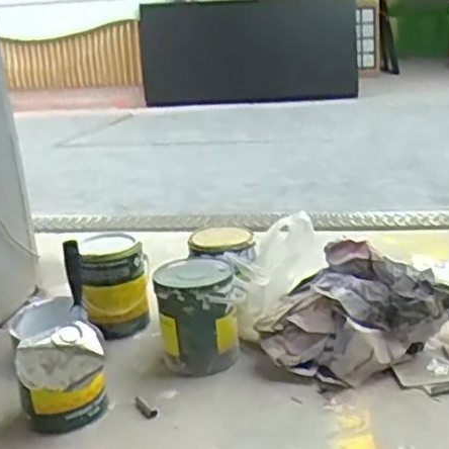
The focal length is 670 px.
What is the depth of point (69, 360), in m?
1.15
